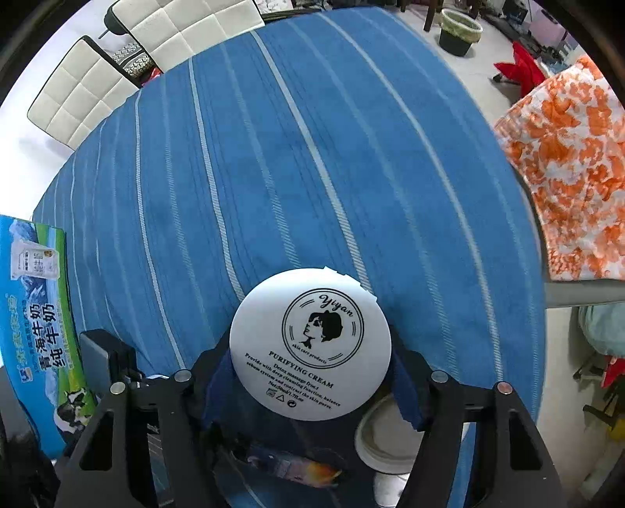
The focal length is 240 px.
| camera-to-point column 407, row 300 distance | 4.6 in |
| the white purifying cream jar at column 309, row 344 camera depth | 3.5 in |
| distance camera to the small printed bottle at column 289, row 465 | 4.5 in |
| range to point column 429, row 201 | 4.6 in |
